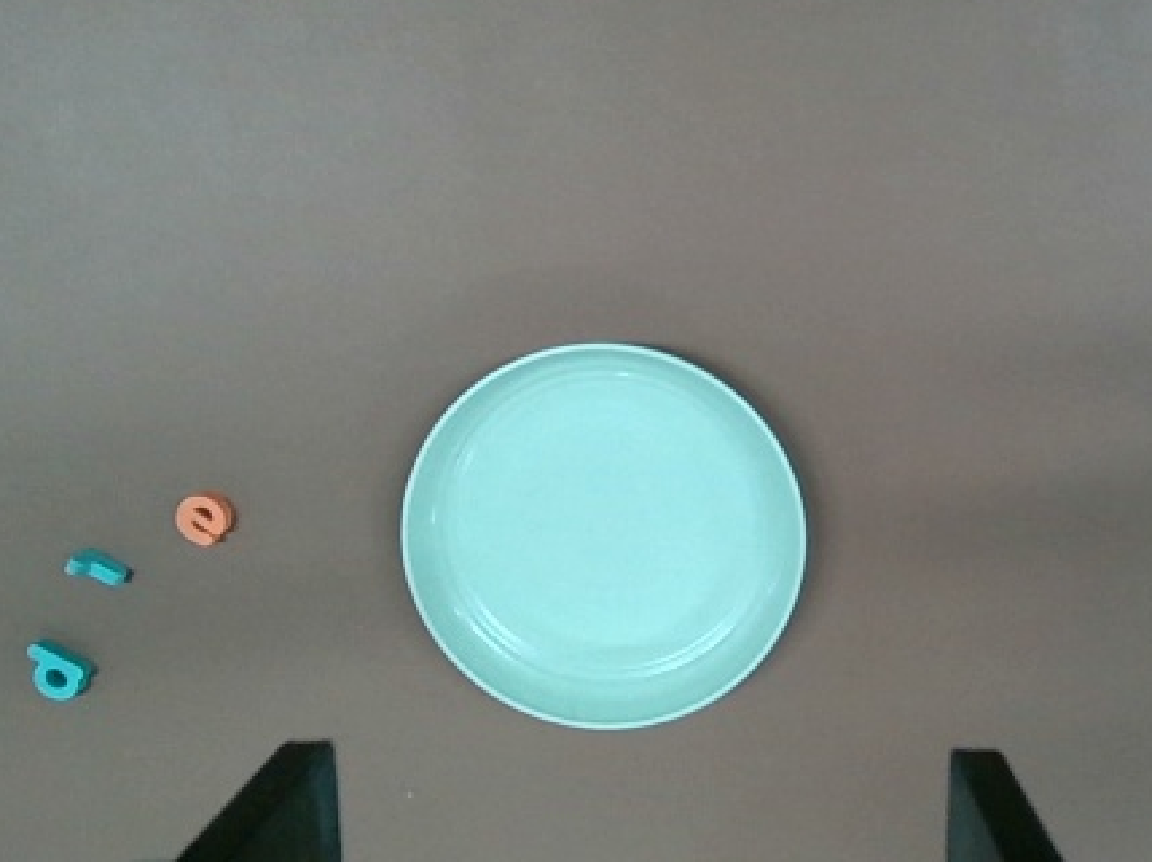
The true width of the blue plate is 20 cm.
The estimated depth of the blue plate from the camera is 53 cm.
